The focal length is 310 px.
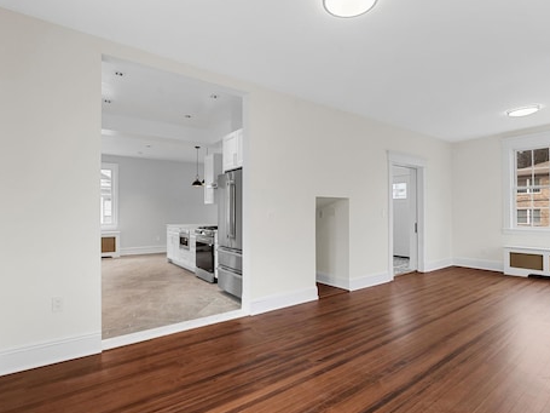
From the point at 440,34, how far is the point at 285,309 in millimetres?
3261

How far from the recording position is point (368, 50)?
2.88m

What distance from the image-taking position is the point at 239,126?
4807mm

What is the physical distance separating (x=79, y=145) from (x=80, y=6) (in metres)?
1.03

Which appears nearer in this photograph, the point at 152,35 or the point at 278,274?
the point at 152,35

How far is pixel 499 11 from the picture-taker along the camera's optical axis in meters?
2.28

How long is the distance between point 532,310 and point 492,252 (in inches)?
108

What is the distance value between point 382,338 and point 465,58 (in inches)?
113

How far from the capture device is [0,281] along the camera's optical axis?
2406mm

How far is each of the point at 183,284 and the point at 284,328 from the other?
8.84ft

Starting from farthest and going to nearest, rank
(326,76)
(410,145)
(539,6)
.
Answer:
(410,145) > (326,76) > (539,6)

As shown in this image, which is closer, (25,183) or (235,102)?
(25,183)

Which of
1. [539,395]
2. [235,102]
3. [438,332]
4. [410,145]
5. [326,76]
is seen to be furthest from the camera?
[410,145]

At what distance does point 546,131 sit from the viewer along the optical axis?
5234 mm

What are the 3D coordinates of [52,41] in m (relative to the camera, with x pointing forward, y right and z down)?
(2.63, -1.77, -1.31)

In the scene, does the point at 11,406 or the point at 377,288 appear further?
the point at 377,288

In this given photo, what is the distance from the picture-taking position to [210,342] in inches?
113

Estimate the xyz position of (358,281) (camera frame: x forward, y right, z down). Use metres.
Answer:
(4.73, 1.33, 1.19)

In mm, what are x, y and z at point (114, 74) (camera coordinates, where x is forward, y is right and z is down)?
(3796, -1869, -1538)

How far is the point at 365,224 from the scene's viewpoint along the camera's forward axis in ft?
16.0

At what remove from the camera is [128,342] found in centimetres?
288

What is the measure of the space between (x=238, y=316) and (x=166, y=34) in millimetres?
2896

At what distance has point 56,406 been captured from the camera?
1.97 metres
